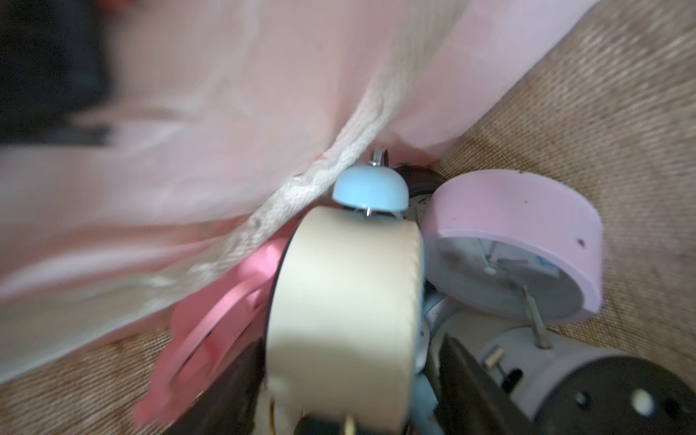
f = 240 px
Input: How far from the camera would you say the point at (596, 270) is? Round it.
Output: 4 in
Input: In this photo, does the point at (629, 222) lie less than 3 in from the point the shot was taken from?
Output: No
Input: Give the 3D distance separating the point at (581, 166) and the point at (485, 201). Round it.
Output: 2 in
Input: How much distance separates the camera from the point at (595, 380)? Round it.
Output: 4 in
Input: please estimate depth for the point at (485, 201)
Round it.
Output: 4 in
